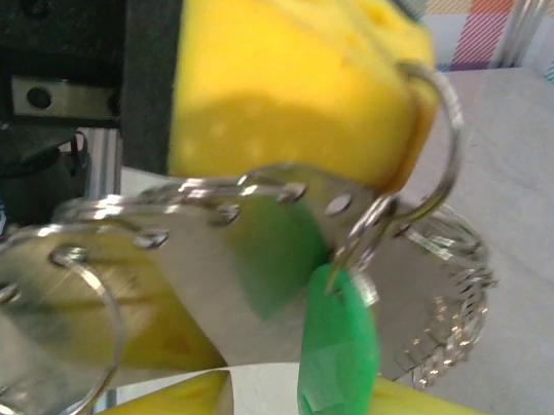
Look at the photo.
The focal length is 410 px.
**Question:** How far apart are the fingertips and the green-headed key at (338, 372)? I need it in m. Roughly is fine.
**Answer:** approximately 0.03 m

